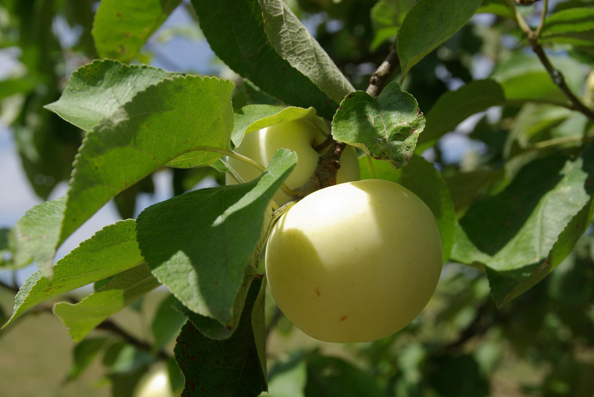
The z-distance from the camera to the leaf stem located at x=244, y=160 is 11.5 in.
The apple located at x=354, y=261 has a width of 2.6 in.
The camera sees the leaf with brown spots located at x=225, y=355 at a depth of 12.0 in.
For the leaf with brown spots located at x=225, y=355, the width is 1.7 in.
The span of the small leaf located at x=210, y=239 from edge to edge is 1.5 in.
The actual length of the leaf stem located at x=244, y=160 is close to 1.7 in.
